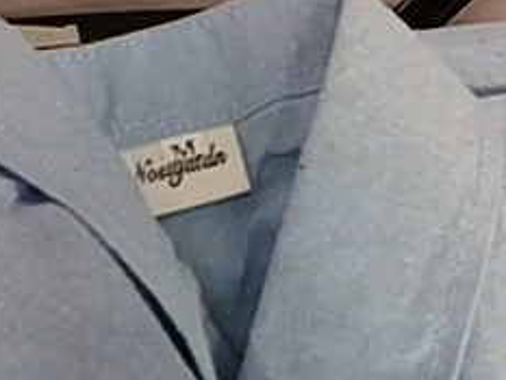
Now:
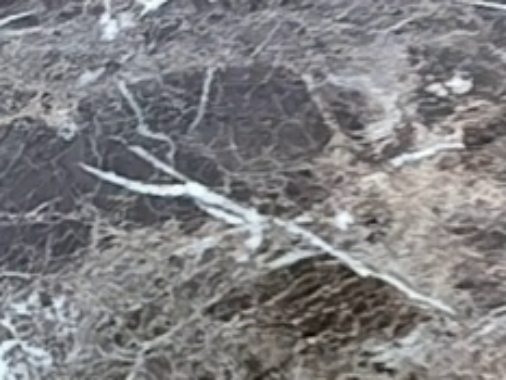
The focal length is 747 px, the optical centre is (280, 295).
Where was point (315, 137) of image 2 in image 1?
out of view
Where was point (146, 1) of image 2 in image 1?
out of view
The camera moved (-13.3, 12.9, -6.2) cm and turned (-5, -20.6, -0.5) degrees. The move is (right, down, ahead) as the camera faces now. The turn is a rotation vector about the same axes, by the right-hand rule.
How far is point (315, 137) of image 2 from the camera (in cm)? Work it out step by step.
In image 1: out of view, so can't triangulate
Estimated depth ≈ 33.5 cm
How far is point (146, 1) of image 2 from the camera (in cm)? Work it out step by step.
In image 1: out of view, so can't triangulate
Estimated depth ≈ 33.9 cm
